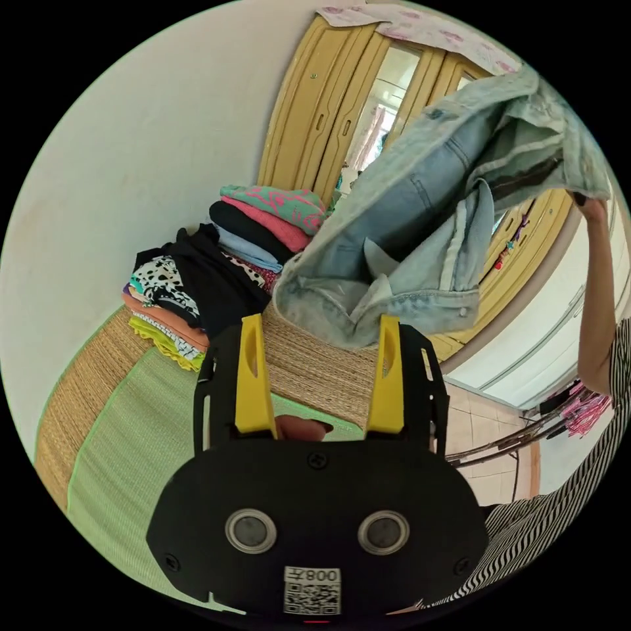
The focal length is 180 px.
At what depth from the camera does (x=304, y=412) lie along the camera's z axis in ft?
1.544

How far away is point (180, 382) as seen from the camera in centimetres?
40.8

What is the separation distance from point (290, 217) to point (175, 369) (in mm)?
619

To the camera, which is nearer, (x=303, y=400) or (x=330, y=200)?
(x=303, y=400)

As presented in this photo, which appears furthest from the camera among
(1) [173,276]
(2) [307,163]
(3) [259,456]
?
(2) [307,163]

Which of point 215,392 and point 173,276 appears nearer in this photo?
point 215,392

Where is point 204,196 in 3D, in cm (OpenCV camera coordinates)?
(-48.8, -54.0, 60.3)

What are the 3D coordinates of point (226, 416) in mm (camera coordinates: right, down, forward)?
(-37, 39, 64)

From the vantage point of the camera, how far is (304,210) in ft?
1.916

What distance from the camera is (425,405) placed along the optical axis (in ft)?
0.217

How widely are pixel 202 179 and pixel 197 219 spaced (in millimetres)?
174

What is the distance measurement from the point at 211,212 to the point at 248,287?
36.9 cm

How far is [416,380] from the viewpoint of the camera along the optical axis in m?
0.075

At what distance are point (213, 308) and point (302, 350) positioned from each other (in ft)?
1.016

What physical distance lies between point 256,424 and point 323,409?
0.478m

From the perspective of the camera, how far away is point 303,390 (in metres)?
0.513

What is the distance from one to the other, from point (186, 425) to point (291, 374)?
0.329 metres

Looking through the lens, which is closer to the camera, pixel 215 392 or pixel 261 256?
pixel 215 392

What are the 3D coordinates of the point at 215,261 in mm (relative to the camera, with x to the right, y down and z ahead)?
(-291, -169, 469)

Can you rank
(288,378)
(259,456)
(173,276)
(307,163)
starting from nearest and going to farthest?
(259,456), (173,276), (288,378), (307,163)

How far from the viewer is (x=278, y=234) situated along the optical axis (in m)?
0.635

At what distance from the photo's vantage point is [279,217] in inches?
23.92

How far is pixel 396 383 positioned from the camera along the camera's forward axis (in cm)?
7.5
